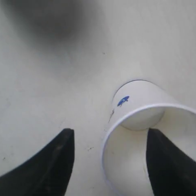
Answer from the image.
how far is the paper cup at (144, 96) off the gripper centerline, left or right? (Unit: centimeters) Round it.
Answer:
right 2 cm
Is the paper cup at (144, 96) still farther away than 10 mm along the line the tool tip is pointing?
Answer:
yes
